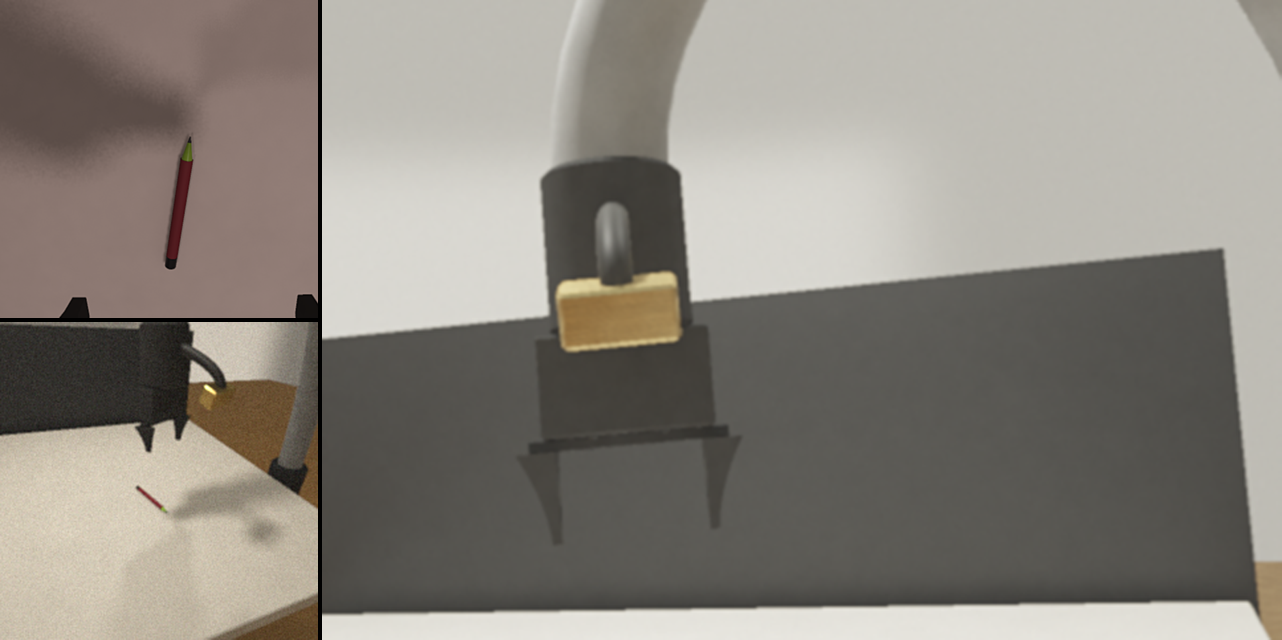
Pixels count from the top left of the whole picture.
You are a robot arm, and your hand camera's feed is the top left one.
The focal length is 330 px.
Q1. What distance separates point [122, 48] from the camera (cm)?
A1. about 21.7 centimeters

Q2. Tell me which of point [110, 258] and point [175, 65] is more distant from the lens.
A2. point [110, 258]

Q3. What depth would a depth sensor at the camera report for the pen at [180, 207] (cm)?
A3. about 24.4 centimeters

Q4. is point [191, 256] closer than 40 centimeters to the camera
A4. yes

